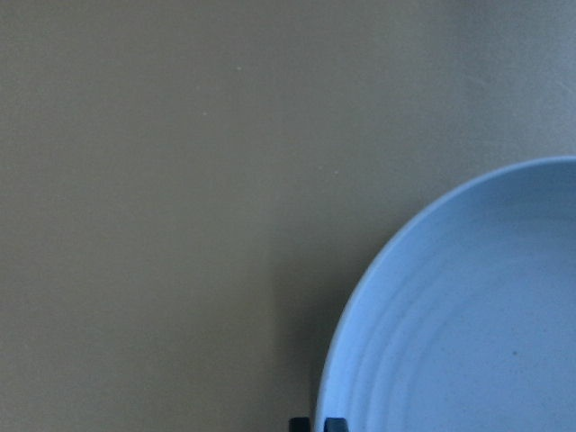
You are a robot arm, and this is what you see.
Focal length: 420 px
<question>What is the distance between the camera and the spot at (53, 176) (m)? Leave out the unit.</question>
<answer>0.158</answer>
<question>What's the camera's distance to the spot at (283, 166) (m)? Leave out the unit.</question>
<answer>0.168</answer>
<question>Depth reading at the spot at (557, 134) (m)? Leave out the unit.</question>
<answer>0.183</answer>
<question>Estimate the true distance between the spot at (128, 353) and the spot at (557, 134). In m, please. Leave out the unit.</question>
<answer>0.200</answer>
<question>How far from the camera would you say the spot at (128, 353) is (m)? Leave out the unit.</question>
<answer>0.155</answer>
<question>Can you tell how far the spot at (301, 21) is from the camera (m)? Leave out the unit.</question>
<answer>0.174</answer>
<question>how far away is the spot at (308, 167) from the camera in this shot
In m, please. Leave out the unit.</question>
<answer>0.169</answer>
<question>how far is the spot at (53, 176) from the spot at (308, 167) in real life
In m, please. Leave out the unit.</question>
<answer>0.097</answer>
